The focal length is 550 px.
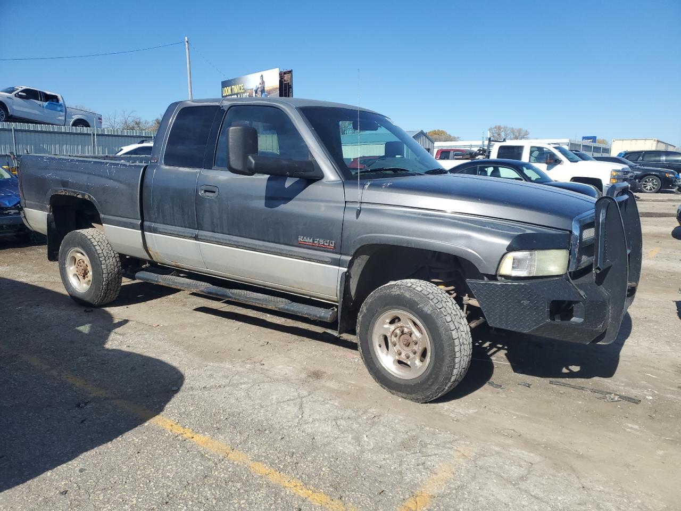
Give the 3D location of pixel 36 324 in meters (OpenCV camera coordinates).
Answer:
(-2.91, 0.67, 5.24)

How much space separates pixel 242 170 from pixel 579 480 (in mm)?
2863

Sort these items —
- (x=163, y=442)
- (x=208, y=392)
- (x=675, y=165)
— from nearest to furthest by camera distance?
(x=163, y=442) < (x=208, y=392) < (x=675, y=165)

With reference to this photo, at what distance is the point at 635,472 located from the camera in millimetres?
2971

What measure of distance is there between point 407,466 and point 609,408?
1.66m

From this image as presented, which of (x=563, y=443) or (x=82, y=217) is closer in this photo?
(x=563, y=443)

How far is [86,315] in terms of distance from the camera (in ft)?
18.3

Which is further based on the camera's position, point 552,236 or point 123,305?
point 123,305

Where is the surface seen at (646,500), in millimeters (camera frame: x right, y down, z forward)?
(1520, 1217, 2717)

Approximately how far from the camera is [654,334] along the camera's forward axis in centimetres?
533

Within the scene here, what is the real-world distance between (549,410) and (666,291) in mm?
4324

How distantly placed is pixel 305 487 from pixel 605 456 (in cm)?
173

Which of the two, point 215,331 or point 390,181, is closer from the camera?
point 390,181

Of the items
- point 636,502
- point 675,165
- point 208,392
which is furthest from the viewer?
point 675,165

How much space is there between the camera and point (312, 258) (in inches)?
162

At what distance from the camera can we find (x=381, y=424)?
11.3ft

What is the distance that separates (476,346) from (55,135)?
22.7 metres

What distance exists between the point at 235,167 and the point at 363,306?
1352mm

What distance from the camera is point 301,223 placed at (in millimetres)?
4133

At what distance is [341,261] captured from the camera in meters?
3.96

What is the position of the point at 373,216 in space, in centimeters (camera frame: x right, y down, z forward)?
(23, -27, 379)

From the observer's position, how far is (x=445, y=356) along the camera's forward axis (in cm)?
345

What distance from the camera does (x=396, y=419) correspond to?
350 cm
